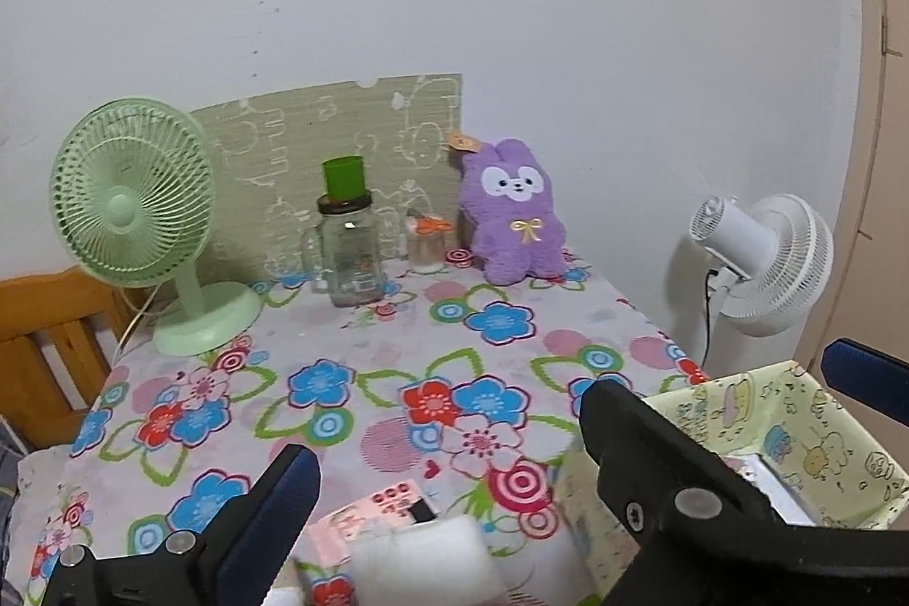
If the purple plush toy is tapped gently on its right side as the camera sees it, so it shifts a bit, are the green fan and the purple plush toy further apart or closer together afterwards?
(a) closer together
(b) further apart
a

If objects are stored in an array ordered by image column, with index 0 at the left, which gets index 0: the purple plush toy or the green fan?
(a) the purple plush toy
(b) the green fan
b

A robot must reject the incorrect claim about distance to the camera. Which does it reject: the green fan is nearer or the purple plush toy is nearer?
(a) the purple plush toy is nearer
(b) the green fan is nearer
a

Which direction should the green fan be pushed, away from the camera or toward the camera, so it ends up the same distance from the lens as the purple plush toy?
(a) toward the camera
(b) away from the camera
b

